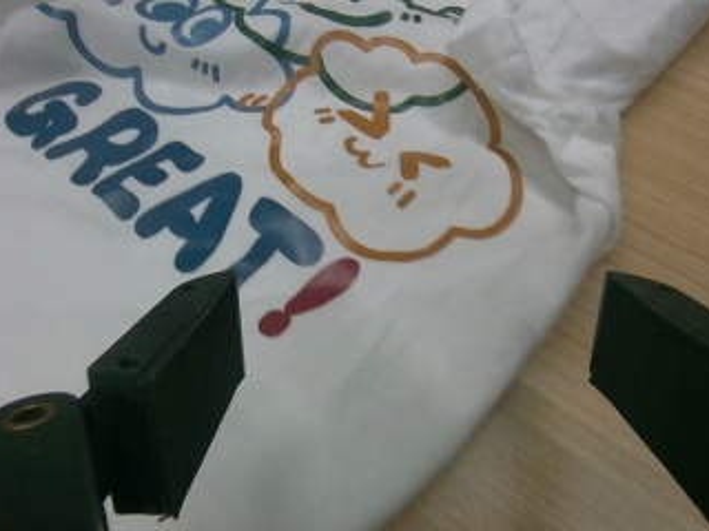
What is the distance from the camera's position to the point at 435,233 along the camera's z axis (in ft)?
0.51

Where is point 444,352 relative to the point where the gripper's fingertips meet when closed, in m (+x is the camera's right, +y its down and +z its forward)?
(0.012, 0.018, 0.024)

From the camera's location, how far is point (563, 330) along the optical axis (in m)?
0.14

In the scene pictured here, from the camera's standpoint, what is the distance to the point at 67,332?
0.15 meters

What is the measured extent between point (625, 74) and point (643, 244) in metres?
0.06

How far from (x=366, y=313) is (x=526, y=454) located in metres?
0.06

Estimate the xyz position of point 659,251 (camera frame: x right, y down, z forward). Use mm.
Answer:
(96, -5, 147)

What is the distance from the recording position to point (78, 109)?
20.2 cm

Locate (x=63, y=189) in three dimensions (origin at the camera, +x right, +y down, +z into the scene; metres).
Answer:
(-0.106, -0.028, 0.180)

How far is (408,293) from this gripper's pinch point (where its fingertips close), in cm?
3.5

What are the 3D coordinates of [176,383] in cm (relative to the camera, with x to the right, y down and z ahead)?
(-2.5, 1.7, 7.0)

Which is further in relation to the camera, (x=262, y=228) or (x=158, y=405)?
(x=262, y=228)

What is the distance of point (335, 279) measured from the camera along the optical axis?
0.495ft

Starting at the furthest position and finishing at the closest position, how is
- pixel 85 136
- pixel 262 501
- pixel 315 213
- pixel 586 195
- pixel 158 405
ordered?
pixel 85 136 → pixel 315 213 → pixel 586 195 → pixel 262 501 → pixel 158 405

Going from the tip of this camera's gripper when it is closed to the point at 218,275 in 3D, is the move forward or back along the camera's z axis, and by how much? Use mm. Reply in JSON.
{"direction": "back", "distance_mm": 19}

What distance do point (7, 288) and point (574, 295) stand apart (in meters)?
0.18

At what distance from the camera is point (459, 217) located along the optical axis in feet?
0.52

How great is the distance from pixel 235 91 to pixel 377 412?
144 millimetres

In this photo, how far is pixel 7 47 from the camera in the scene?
0.725 feet

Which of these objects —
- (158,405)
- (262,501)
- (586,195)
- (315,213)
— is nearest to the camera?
(158,405)

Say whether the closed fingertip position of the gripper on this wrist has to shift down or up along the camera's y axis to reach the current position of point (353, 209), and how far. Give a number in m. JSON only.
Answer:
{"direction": "up", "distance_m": 0.026}

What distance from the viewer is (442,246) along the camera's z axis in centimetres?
15.4

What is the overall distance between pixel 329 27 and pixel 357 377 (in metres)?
0.14

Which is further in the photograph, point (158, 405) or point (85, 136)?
point (85, 136)

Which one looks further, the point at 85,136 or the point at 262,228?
the point at 85,136

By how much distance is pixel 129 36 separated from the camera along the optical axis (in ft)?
0.66
